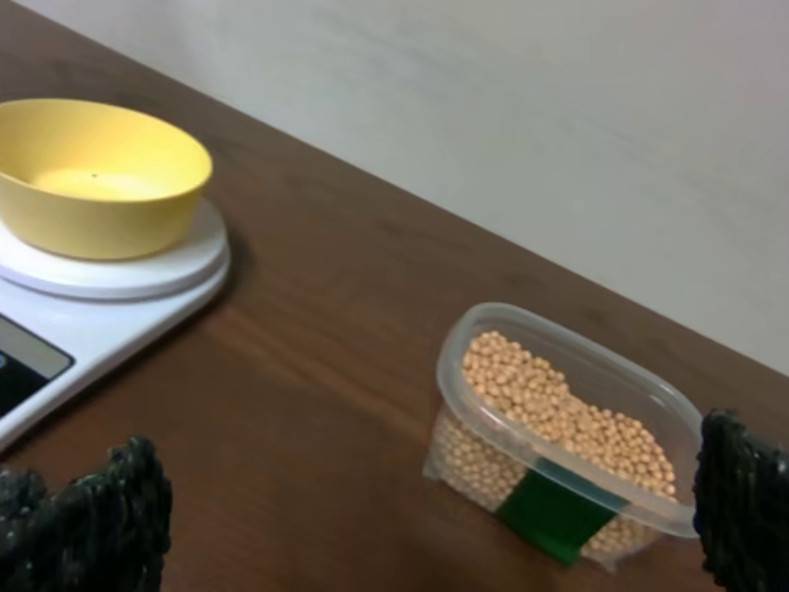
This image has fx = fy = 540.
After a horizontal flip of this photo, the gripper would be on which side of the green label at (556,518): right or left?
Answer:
right
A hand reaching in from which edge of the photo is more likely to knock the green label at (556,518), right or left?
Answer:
right
